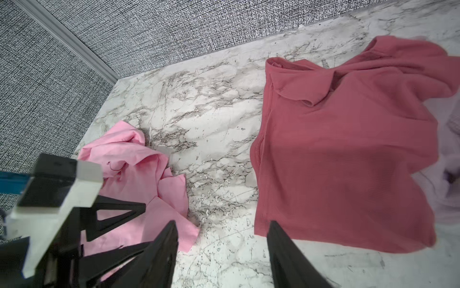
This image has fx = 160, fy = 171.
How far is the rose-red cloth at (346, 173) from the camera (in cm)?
20.4
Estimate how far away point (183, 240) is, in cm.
25.7
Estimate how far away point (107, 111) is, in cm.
63.9
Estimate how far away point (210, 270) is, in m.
0.246
